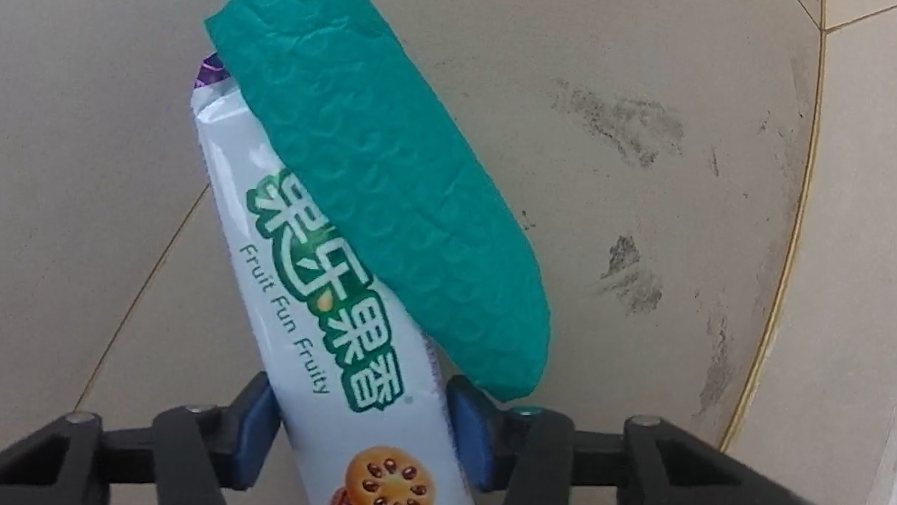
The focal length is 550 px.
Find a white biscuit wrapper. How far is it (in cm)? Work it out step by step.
Location: (333, 345)
Edge pixels: (255, 336), (390, 290)
Size in the image = √((390 - 255)² + (336 - 290)²) = 143 px
Real size ≈ 3.3 cm
Distance from the camera = focal length · real size / size in the image = 550 · 3.3 / 143 = 12.7 cm
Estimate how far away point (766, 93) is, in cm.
28.0
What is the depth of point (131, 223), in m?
0.18
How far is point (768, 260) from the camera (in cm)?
26.6
